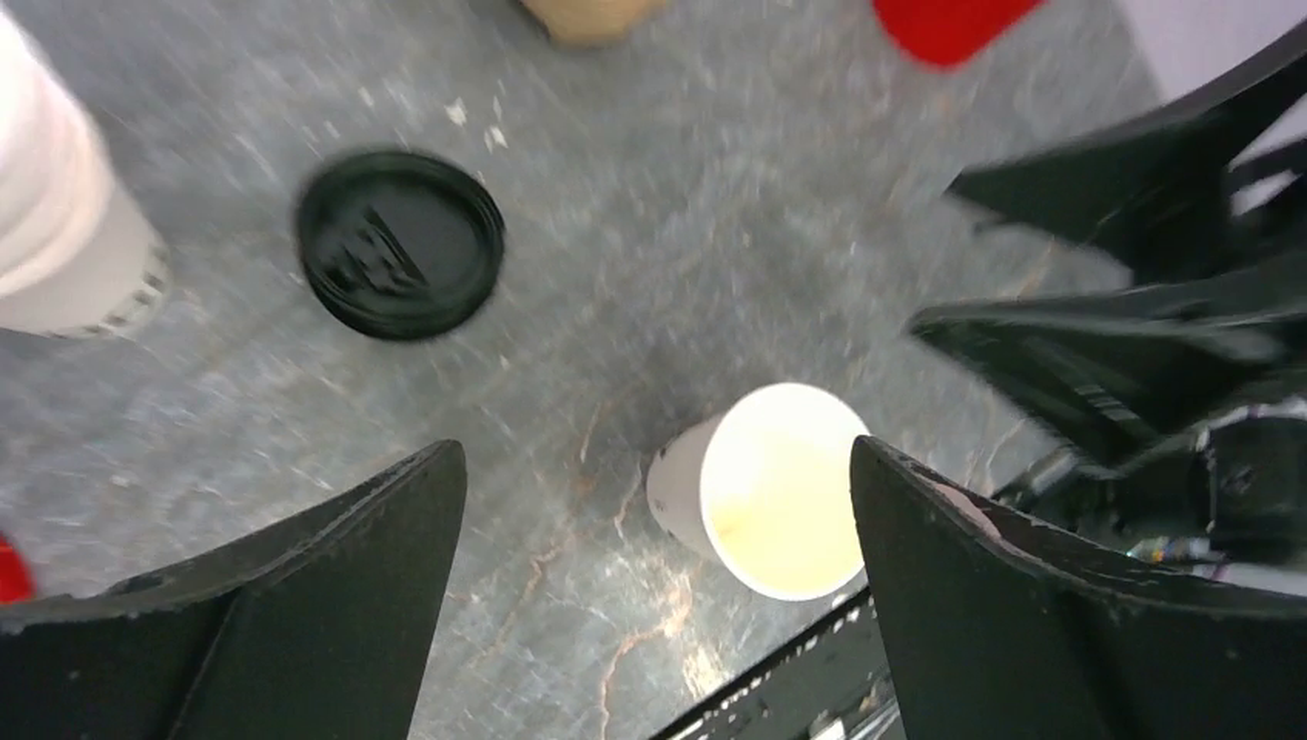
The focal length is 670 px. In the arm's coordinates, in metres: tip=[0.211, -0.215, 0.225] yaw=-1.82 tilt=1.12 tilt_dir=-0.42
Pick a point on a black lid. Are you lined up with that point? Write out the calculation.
Black lid: at (396, 216)
Where the gripper would land if lowered straight down: (521, 489)
Gap right in the image ≈ -0.069 m
Gap up in the image ≈ 0.127 m
Image right, in the arm's axes = (cos(yaw), sin(yaw)) = (cos(-1.82), sin(-1.82)) = (-0.247, -0.969)
Image up, in the arm's axes = (-sin(yaw), cos(yaw)) = (0.969, -0.247)
Move = gap right · image right + gap up · image up = -0.069 · (-0.247, -0.969) + 0.127 · (0.969, -0.247) = (0.140, 0.035) m
New position = tip + move = (0.211, -0.215) + (0.140, 0.035) = (0.351, -0.180) m
Distance to move = √(0.140² + 0.035²) = 0.144 m
Lined up (within 0.02 m)? 0.144 ≥ 0.02, so no
